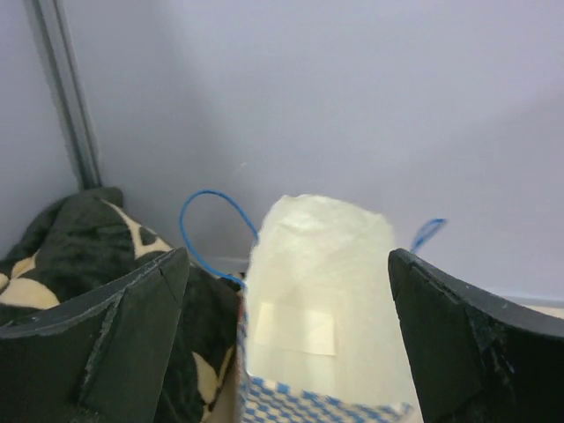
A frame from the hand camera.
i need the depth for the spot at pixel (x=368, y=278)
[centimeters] 55.8
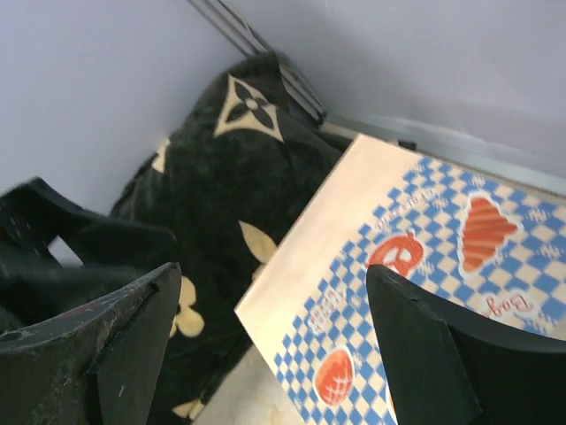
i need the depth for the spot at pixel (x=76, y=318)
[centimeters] 8.1
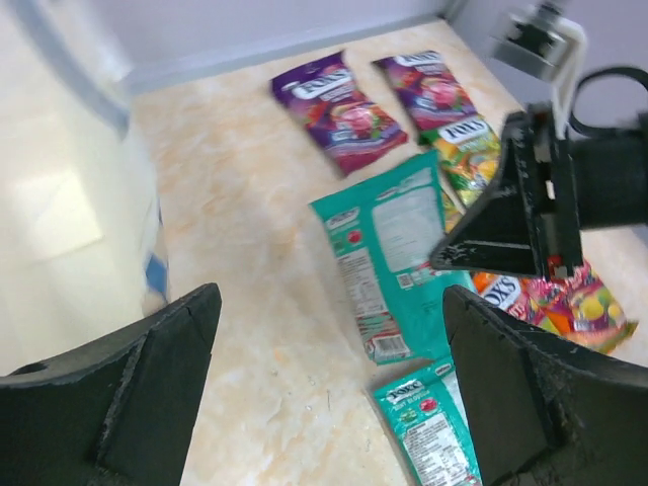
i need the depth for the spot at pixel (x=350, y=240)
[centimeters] 36.3
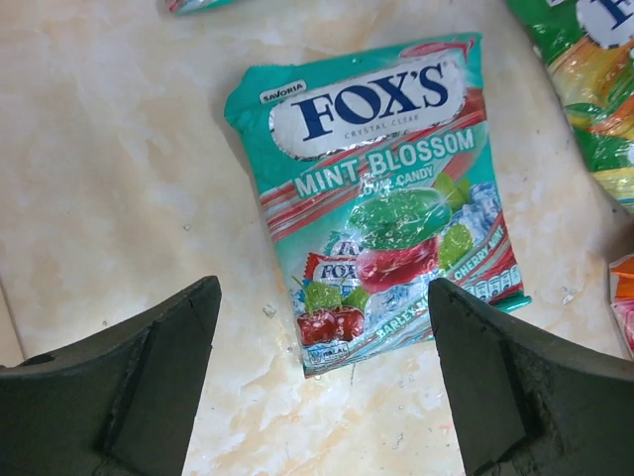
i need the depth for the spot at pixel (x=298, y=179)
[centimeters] 17.9
